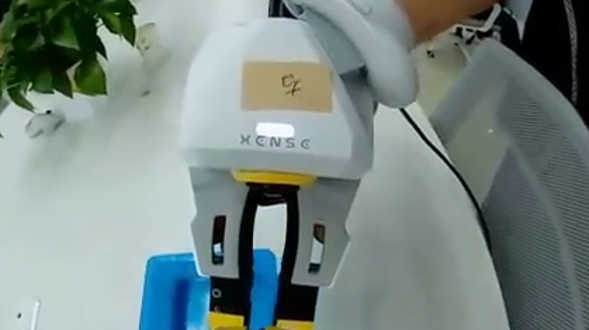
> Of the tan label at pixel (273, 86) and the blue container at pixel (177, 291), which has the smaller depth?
the tan label
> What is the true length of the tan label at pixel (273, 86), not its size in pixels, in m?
0.026 m
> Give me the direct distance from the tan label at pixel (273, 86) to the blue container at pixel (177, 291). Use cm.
26.4 cm
